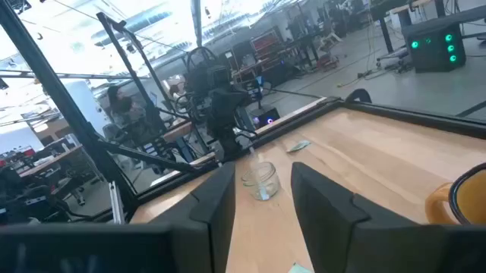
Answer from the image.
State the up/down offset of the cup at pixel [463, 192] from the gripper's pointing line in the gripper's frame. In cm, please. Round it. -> Estimate: 5 centimeters down.
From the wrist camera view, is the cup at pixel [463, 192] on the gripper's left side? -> No
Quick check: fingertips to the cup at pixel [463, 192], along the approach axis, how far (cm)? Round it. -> About 7 centimeters, forward only.
